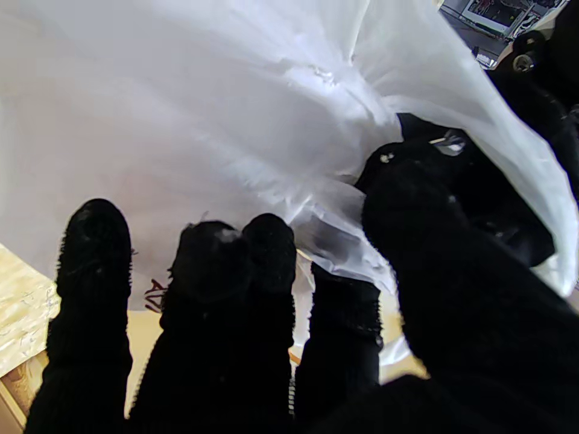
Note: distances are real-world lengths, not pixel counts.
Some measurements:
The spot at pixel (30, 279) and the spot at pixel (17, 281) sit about 1.1 cm from each other.
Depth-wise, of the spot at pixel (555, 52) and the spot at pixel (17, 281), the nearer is the spot at pixel (555, 52).
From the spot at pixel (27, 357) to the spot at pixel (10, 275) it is 16.9 cm.
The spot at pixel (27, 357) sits 36.1 cm from the camera.
